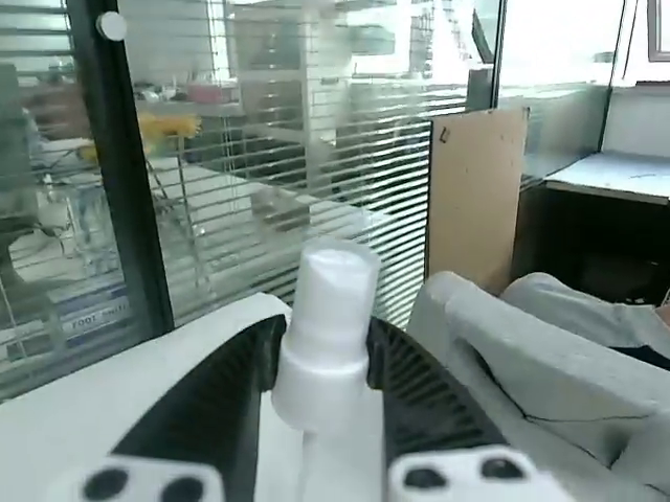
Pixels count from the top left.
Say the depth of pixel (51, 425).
about 521 millimetres
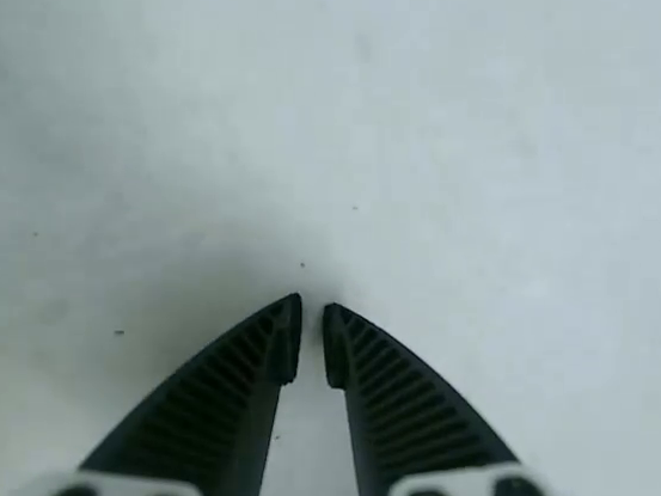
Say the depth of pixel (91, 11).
about 112 millimetres
